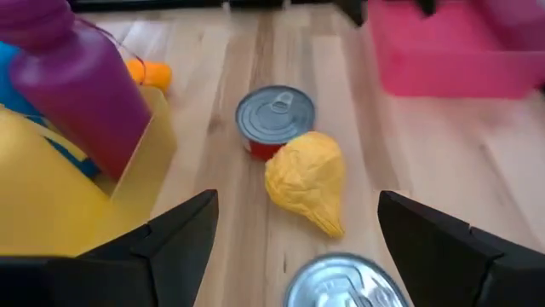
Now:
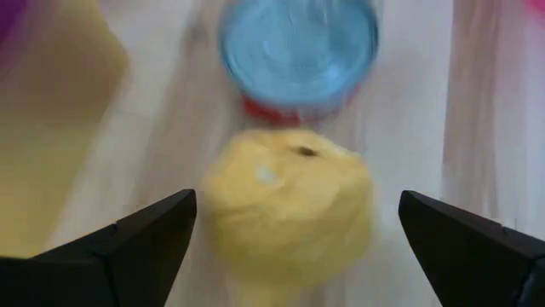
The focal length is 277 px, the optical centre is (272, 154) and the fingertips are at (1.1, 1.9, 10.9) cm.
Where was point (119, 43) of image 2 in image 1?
[174, 131]
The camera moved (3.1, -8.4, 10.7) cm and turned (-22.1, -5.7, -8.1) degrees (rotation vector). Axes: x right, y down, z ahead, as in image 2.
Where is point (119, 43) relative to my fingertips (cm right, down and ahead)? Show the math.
Match in image 1: (174, 131)
Lens distortion: small
Corrected for the turn = (174, 131) rotated by (22.1, 5.7, 8.1) degrees = (207, 3)
Shift in x = 207 - 119 = 88 px
Pixels from centre = 207 - 272 = -65 px
Depth = (focal length × move right - pixels from centre × move ahead) / shift = (277 × 3.1 - (-65) × 10.7) / 88 = (858.7 - (-695.5)) / 88 = 1554.2 / 88 = 17.7 cm
Right of the camera = (x - centre x) × depth / focal length = (119 - 272) × 17.7 / 277 = -9.8 cm
Down from the camera = (y - centre y) × depth / focal length = (43 - 154) × 17.7 / 277 = -7.1 cm
Offset = (right, down, depth) - fingertips = (-9.8, -7.1, 17.7) - (1.1, 1.9, 10.9) = (-10.9, -9.0, 6.8) cm
Would the fingertips close on that exact spot? no
